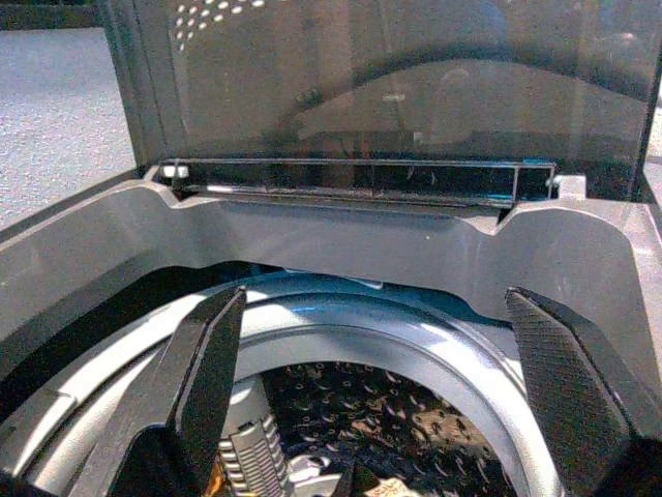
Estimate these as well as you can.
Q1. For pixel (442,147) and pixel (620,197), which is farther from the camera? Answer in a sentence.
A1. That would be pixel (442,147).

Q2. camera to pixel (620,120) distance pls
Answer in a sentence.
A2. That's 223 mm.

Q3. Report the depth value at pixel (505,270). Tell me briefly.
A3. 255 mm, roughly.

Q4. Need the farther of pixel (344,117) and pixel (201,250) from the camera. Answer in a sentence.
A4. Pixel (201,250) is deeper.

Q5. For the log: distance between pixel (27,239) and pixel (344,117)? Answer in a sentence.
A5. I'd say 264 mm.

